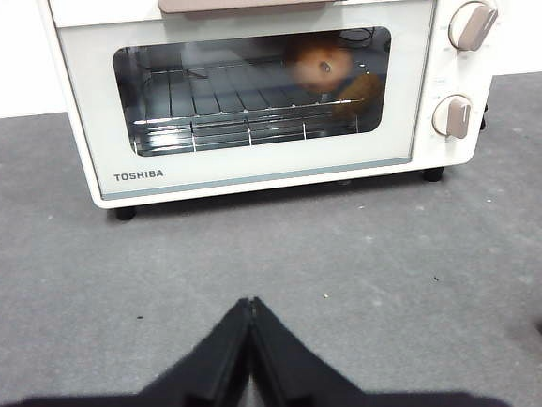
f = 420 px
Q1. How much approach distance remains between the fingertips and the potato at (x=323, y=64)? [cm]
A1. 26.3

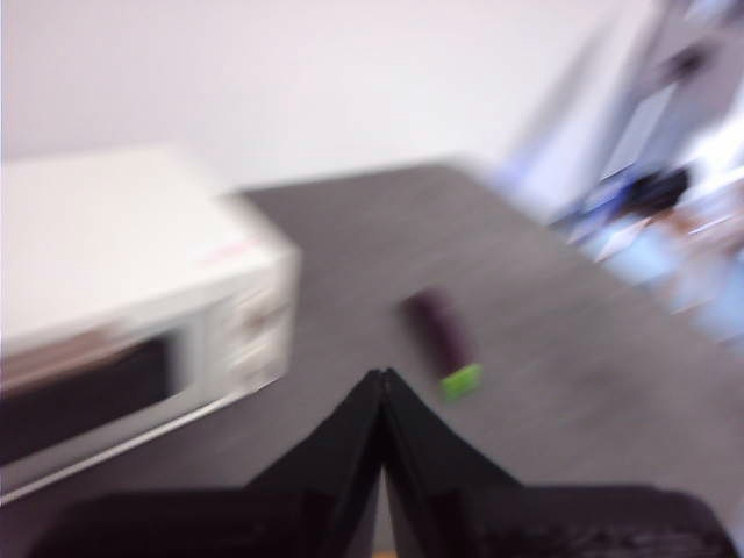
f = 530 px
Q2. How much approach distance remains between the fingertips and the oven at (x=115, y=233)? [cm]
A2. 29.4

